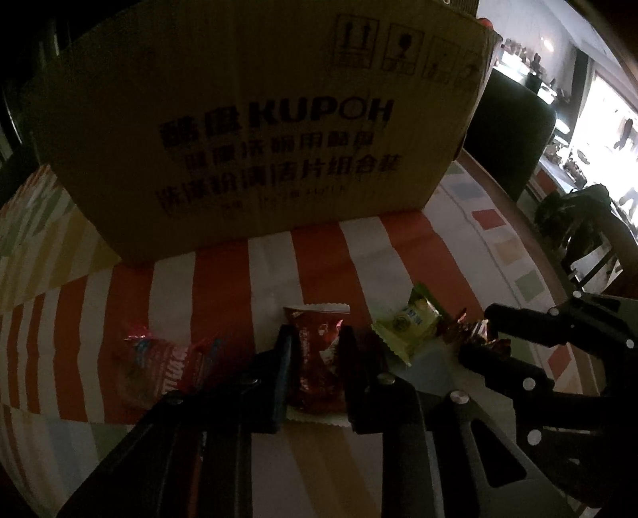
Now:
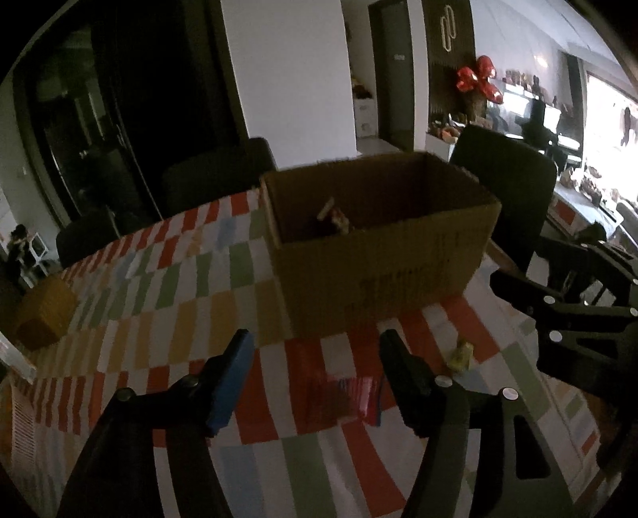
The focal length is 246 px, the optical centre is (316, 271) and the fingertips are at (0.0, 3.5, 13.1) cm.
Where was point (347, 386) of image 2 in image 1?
[146, 355]
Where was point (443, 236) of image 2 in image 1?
[363, 30]
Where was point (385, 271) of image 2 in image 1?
[214, 100]
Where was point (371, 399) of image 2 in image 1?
[183, 377]
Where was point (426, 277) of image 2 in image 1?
[338, 144]
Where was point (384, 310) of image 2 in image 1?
[255, 212]
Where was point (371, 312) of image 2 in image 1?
[221, 211]
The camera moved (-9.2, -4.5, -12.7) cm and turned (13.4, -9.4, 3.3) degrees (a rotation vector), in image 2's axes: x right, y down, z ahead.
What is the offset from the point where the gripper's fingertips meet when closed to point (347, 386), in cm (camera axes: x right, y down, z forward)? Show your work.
In image 1: (146, 355)
Lens distortion: too large to triangulate
Estimated depth ≈ 21.8 cm
Right of the camera ≈ 3.0 cm
Down from the camera ≈ 11.2 cm
Offset = (right, down, depth) − fingertips = (3.0, 11.2, 21.8) − (0.0, 3.5, 13.1) = (3.0, 7.7, 8.7) cm
Between the fingers? no
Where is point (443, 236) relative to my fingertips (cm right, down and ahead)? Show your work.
In image 1: (363, 30)
Lens distortion: too large to triangulate
Estimated depth ≈ 20.1 cm
Right of the camera ≈ 11.6 cm
Down from the camera ≈ -3.1 cm
Offset = (right, down, depth) − fingertips = (11.6, -3.1, 20.1) − (0.0, 3.5, 13.1) = (11.6, -6.6, 7.0) cm
Between the fingers? no
